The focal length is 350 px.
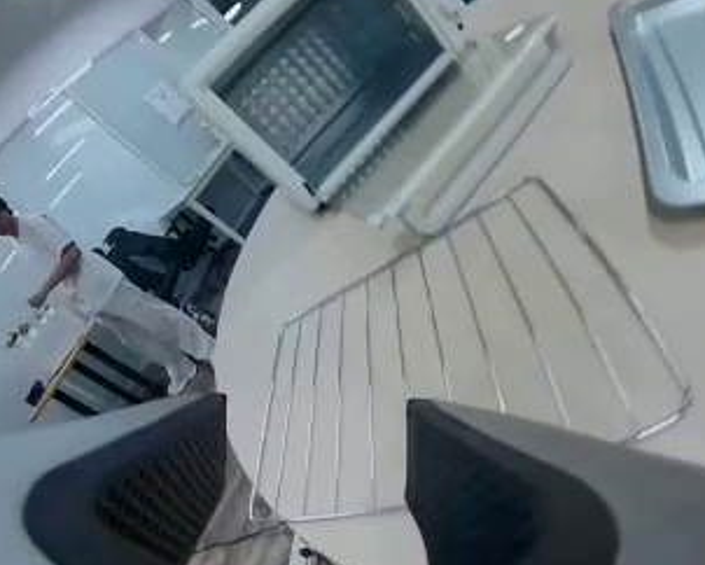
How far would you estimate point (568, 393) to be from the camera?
0.18 m

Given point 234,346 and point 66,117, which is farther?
point 66,117

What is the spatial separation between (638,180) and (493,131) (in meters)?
0.15

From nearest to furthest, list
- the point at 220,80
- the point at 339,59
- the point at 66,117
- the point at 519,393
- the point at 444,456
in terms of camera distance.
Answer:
the point at 444,456 → the point at 519,393 → the point at 220,80 → the point at 339,59 → the point at 66,117

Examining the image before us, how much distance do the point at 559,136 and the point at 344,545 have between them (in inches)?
14.11

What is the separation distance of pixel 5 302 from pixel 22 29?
277.9 cm

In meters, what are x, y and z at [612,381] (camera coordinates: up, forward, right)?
(-0.054, 0.163, 0.134)

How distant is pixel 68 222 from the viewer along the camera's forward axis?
2.75 meters

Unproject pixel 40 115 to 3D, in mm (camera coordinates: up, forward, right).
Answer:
(1552, 2450, -3051)

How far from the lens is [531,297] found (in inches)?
8.87

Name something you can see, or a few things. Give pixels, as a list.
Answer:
- wire rack (461, 321)

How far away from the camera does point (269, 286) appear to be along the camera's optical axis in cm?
51.4

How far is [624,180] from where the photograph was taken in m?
0.21

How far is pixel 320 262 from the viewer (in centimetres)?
45.0

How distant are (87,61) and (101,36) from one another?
363mm

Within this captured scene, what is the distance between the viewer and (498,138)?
0.32 meters

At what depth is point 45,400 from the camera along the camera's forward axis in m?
1.84
